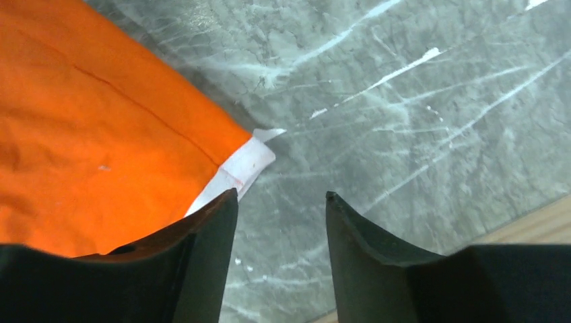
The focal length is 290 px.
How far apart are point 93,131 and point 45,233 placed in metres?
0.065

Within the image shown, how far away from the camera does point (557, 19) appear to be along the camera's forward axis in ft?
0.622

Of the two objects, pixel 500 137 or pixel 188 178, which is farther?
pixel 500 137

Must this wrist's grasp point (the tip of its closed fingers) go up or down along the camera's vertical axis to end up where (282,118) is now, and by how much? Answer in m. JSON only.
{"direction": "up", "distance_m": 0.045}

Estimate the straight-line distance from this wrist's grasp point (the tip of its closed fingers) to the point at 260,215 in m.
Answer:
0.055

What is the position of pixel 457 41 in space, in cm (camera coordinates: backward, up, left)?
(-18.4, 7.6, -10.6)

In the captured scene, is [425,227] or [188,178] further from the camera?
[425,227]

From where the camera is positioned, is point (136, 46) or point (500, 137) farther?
point (500, 137)

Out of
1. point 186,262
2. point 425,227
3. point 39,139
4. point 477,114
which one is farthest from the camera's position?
point 425,227

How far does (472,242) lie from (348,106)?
0.504ft

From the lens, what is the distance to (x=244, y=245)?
0.667 feet

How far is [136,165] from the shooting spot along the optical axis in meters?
0.159

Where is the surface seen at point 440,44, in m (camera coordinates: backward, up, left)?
(-0.183, 0.073, -0.095)

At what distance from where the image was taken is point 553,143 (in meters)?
0.217

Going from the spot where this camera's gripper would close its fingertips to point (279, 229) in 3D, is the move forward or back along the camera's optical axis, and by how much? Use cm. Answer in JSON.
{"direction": "forward", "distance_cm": 5.5}

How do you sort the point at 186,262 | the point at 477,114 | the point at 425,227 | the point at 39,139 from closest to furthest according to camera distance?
1. the point at 186,262
2. the point at 39,139
3. the point at 477,114
4. the point at 425,227

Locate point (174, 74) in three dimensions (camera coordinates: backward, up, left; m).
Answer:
(-0.157, 0.046, 0.063)

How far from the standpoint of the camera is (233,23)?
0.163m

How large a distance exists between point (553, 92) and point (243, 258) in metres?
0.249

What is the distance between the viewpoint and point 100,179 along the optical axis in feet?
0.522

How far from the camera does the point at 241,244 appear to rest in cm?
20.3

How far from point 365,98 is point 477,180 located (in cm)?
11.1

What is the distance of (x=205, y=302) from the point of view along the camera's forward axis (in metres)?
0.098

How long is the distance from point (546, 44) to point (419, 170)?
117 mm

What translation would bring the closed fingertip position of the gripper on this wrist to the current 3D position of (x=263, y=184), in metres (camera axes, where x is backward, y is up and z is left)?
(-0.043, 0.003, 0.012)

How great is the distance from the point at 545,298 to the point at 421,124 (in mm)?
183

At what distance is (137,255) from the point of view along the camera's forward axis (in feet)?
0.219
